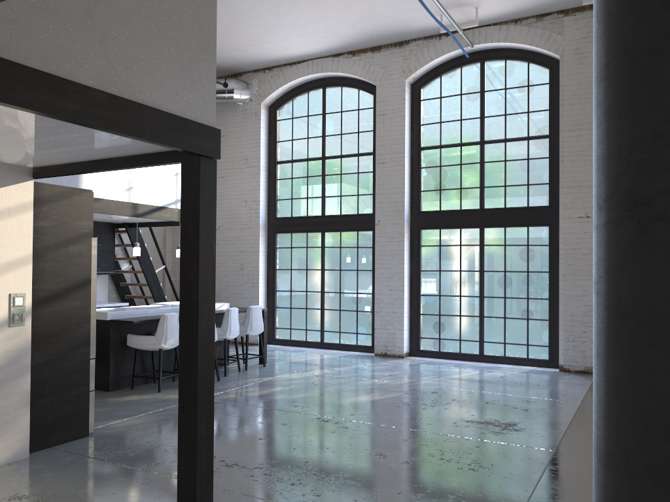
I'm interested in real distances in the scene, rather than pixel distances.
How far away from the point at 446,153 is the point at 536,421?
17.5ft

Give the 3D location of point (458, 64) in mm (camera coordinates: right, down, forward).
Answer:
(2069, -3284, 9732)

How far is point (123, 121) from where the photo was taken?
3.05m

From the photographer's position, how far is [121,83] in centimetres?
307

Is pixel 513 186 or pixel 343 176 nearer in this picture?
pixel 513 186

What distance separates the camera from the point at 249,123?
37.7ft

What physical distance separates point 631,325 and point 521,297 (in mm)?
8085

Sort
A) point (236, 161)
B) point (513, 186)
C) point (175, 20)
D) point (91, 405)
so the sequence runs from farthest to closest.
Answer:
1. point (236, 161)
2. point (513, 186)
3. point (91, 405)
4. point (175, 20)

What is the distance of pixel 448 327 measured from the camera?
980 cm

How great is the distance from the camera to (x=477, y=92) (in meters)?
9.61

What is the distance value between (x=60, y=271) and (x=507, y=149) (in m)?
7.05

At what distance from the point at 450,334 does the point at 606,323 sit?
8.38m

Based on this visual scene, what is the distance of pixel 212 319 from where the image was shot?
3.69 metres

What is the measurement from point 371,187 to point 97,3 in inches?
308

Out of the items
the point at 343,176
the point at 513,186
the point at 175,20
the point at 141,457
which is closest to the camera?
the point at 175,20

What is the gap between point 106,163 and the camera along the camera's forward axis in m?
4.18

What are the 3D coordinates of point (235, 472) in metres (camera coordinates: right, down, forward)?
(-0.73, 1.56, 4.25)

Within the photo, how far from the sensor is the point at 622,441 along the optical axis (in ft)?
4.90

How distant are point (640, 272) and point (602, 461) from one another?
1.74 ft

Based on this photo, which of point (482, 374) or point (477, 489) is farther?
point (482, 374)

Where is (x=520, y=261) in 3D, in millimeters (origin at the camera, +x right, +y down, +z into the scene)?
(2957, 29, 9250)

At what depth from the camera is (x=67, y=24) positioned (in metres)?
2.79

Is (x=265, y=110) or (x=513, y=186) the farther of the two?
(x=265, y=110)
